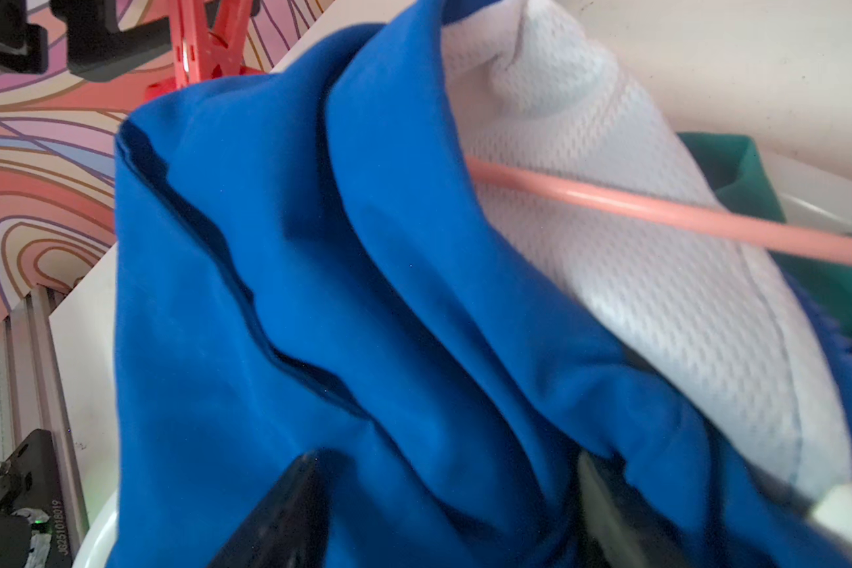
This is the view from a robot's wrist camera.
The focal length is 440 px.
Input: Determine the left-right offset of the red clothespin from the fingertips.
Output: Left 0.095m.
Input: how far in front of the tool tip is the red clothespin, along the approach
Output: Approx. 0.116m.
